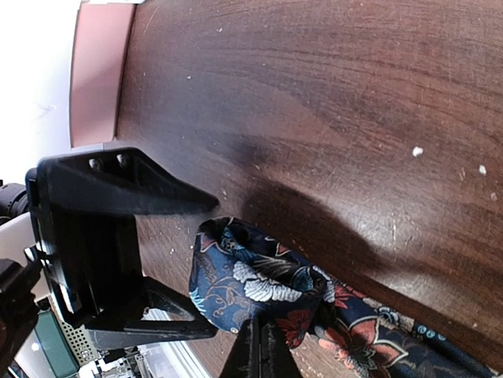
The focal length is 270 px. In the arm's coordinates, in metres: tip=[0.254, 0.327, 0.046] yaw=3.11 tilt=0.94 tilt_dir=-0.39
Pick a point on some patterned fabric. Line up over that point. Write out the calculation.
Patterned fabric: at (247, 276)
Where the gripper would land: (315, 301)
Gap right in the picture ≈ -0.006 m
Gap up in the picture ≈ 0.023 m
Picture right, in the arm's axes = (cos(yaw), sin(yaw)) = (cos(3.11), sin(3.11)) = (-1.000, 0.032)
Picture up, in the arm's axes = (-sin(yaw), cos(yaw)) = (-0.032, -1.000)
Move = gap right · picture right + gap up · picture up = -0.006 · (-1.000, 0.032) + 0.023 · (-0.032, -1.000) = (0.005, -0.023) m
Target = tip + move = (0.254, 0.327) + (0.005, -0.023) = (0.259, 0.304) m
Length of the move = √(0.005² + (-0.023)²) = 0.024 m
Lined up to begin with (within 0.02 m)? 0.024 ≥ 0.02, so no
